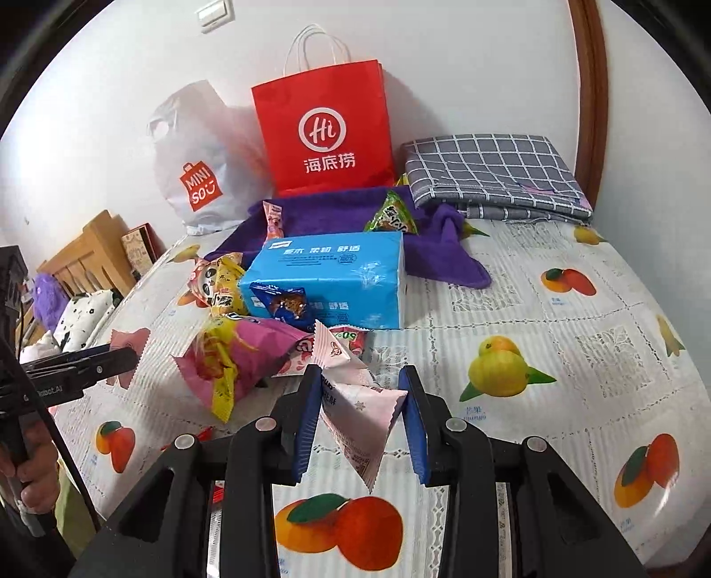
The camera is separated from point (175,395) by 8.5 inches.
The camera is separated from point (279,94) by 14.0 inches.
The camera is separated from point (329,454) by 6.7 inches.
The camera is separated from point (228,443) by 2.7 inches.
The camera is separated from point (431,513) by 5.1 inches.
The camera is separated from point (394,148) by 20.3 inches.
